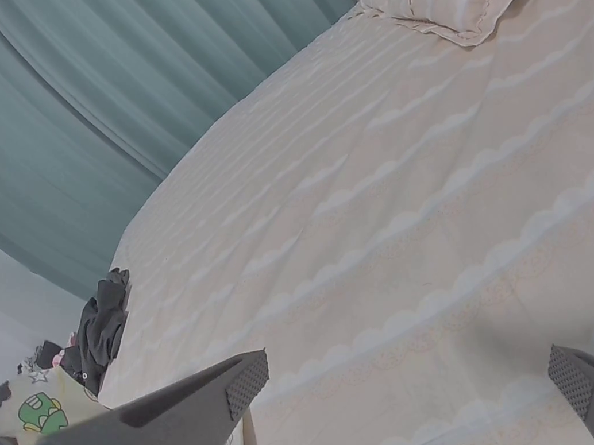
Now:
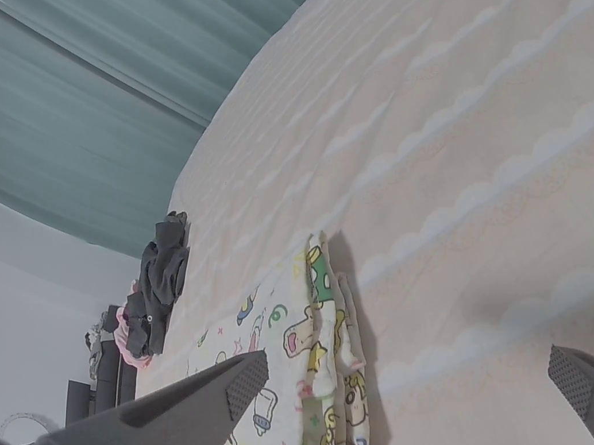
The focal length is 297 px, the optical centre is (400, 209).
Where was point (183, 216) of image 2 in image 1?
[126, 275]
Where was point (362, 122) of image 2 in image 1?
[274, 251]
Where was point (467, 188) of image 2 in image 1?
[332, 347]
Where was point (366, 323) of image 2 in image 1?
[253, 438]
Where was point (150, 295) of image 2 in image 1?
[86, 354]
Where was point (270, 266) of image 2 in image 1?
[191, 363]
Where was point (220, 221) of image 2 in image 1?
[156, 298]
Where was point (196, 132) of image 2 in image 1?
[152, 184]
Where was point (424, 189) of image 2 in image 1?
[304, 337]
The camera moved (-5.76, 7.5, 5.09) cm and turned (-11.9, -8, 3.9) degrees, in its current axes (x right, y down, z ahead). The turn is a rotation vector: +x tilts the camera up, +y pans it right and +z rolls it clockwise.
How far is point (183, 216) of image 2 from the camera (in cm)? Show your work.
Match in image 1: (126, 275)
Lens distortion: too large to triangulate
Estimated depth ≈ 77.5 cm
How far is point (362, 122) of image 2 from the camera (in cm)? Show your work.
Match in image 1: (274, 251)
Lens distortion: too large to triangulate
Estimated depth ≈ 29.5 cm
